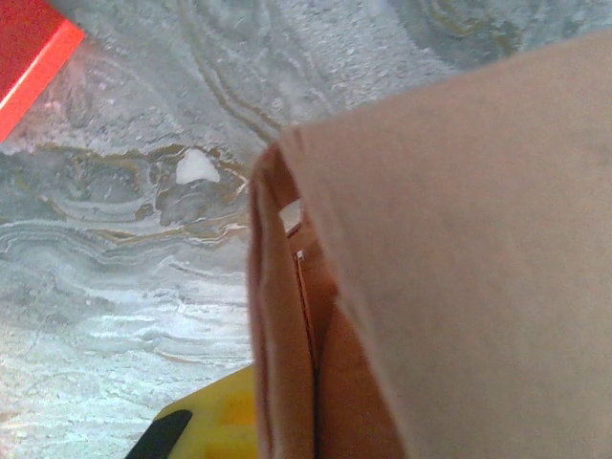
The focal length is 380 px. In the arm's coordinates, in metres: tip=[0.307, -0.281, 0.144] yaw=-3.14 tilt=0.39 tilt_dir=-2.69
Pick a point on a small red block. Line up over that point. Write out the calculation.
Small red block: at (39, 38)
Going straight down, the gripper lands at: (236, 233)
Gap right in the picture ≈ -0.070 m
Gap up in the picture ≈ 0.088 m
Picture right, in the arm's axes = (cos(yaw), sin(yaw)) = (cos(-3.14), sin(-3.14)) = (-1.000, -0.002)
Picture up, in the arm's axes = (-sin(yaw), cos(yaw)) = (0.002, -1.000)
Move = gap right × picture right + gap up × picture up = -0.070 × (-1.000, -0.002) + 0.088 × (0.002, -1.000) = (0.070, -0.088) m
Target = tip + move = (0.307, -0.281) + (0.070, -0.088) = (0.377, -0.369) m
Distance to move = √(0.070² + (-0.088)²) = 0.112 m
Lined up before the move (within 0.02 m)? 0.112 ≥ 0.02, so no
